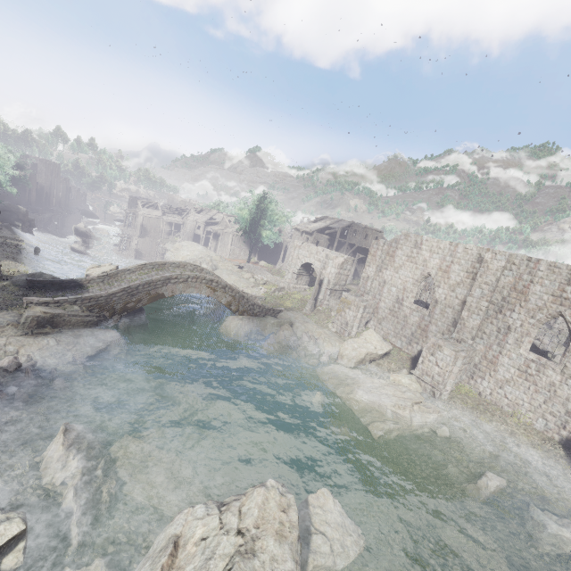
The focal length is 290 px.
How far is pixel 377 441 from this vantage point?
50.7ft

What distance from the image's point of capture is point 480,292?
20047 millimetres

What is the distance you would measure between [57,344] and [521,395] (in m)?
27.6

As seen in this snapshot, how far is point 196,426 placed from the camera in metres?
14.1

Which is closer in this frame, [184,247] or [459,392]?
[459,392]

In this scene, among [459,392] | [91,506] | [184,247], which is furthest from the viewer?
[184,247]

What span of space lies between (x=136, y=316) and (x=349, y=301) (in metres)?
17.9

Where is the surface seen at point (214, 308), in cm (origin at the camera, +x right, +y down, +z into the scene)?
(-711, 228, 2861)

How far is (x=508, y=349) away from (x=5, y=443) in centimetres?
2584

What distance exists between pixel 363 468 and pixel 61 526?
1166cm

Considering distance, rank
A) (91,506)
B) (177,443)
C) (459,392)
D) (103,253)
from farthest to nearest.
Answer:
(103,253)
(459,392)
(177,443)
(91,506)

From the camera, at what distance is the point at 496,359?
19203mm

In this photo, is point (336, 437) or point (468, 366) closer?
point (336, 437)

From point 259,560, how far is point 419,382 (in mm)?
17392

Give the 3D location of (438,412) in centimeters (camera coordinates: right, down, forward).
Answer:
(934, 776, 1742)

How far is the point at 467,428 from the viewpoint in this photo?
17.0 metres

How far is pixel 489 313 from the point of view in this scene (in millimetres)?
19781

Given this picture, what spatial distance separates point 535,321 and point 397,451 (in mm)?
11958

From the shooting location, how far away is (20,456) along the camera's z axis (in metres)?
9.59

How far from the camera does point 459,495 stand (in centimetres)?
1288

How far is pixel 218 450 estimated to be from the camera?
42.9ft

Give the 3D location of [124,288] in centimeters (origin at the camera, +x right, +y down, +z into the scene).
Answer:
(-1118, 22, 1981)
